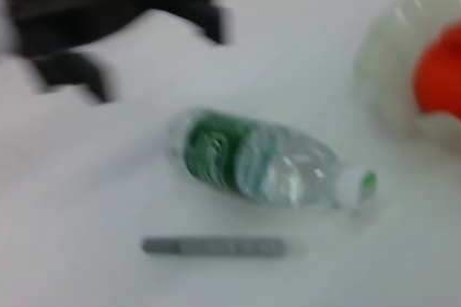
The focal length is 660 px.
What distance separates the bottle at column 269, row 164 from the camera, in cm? 47.2 cm
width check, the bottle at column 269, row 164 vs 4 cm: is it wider yes
